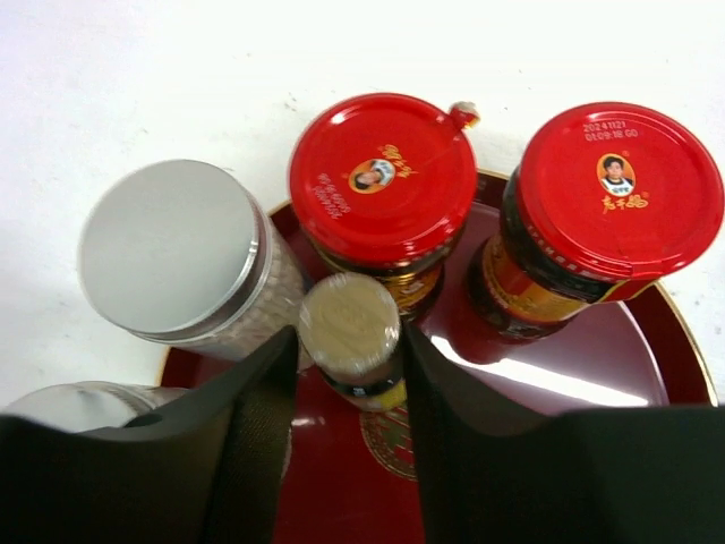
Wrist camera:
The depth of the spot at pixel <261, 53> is 34.5 cm.
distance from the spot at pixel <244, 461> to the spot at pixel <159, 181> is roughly 9.7 cm
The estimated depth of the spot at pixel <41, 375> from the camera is 28.4 cm.
